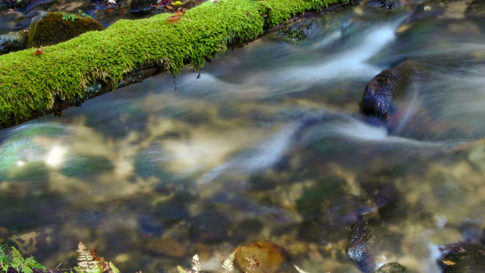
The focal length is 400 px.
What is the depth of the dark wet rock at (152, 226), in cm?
465.2
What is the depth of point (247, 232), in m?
4.492
